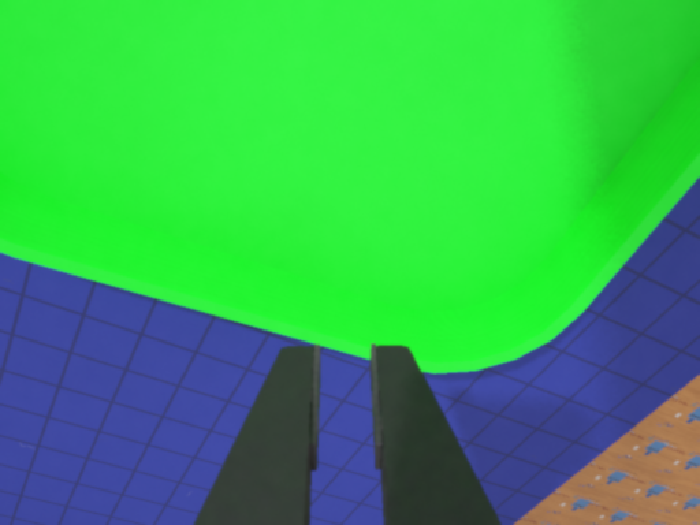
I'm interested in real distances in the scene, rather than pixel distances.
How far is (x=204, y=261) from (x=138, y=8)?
9.2 centimetres

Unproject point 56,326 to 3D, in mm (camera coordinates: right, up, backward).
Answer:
(-132, -29, -267)

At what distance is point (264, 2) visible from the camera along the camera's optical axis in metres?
0.18

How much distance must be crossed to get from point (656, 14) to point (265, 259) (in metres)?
0.16

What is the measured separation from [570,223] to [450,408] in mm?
120

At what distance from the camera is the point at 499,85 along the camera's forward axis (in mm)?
203

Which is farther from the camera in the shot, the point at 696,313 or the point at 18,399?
the point at 18,399

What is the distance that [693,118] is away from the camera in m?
0.19

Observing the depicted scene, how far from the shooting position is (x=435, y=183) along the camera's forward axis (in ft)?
0.74

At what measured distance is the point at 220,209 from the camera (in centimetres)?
23.0

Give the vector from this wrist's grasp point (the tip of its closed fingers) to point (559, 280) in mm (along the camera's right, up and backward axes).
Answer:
(83, 13, -106)

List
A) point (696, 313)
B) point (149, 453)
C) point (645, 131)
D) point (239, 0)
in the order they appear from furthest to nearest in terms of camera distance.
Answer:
point (149, 453) → point (696, 313) → point (645, 131) → point (239, 0)

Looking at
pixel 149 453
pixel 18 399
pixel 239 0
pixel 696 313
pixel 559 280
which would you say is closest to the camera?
pixel 239 0

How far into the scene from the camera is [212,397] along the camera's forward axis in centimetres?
29.8

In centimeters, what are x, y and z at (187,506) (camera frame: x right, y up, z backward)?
(-9.6, -14.5, -35.5)

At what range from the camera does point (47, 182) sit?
8.69 inches

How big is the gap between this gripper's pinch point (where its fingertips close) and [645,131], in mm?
152

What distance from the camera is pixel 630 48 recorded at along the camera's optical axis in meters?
0.20

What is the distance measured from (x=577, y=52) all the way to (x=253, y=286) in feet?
0.47

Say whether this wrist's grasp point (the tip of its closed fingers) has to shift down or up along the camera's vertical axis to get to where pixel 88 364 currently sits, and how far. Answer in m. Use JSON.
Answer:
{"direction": "down", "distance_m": 0.028}

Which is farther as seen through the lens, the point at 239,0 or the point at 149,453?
the point at 149,453

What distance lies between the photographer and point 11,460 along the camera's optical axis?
324mm

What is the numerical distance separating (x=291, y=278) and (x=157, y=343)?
0.08 m

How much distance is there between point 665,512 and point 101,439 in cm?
195.1

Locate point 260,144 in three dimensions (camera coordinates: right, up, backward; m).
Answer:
(-0.032, 0.042, -0.214)

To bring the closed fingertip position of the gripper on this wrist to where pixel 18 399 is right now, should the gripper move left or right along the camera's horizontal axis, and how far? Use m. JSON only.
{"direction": "left", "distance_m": 0.163}
